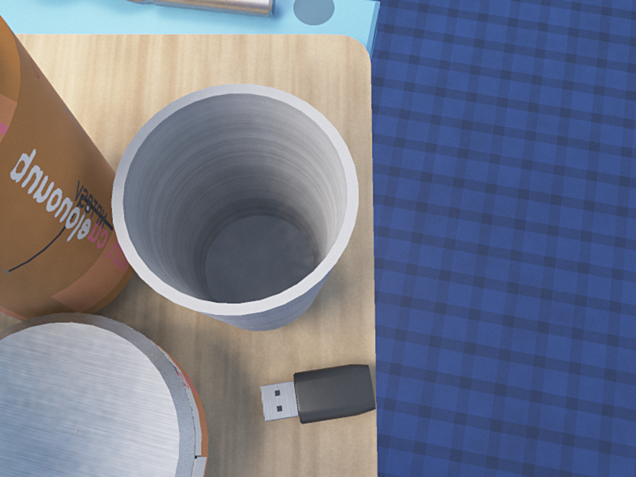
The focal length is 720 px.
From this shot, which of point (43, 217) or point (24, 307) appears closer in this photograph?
point (43, 217)

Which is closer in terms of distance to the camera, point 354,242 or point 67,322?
point 67,322

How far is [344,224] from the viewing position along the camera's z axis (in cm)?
18.9

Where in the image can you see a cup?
(236,203)

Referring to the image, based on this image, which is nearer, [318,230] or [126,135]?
[318,230]

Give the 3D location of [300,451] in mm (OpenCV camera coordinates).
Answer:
(-6, 74, 249)

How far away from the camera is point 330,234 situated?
22.3 cm

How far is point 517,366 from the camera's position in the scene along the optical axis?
35.67 inches

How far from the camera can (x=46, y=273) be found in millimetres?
209

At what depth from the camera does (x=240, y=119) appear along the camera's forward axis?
21.3 centimetres

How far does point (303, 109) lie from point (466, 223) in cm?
79.0

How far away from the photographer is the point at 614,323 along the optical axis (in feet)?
3.022

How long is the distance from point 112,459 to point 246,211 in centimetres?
9.8

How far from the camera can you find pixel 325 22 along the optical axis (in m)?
0.303

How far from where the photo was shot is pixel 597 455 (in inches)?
34.40

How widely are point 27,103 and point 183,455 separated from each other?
0.370 ft

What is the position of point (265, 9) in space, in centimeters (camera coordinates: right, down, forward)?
(-2.2, -9.4, 29.5)
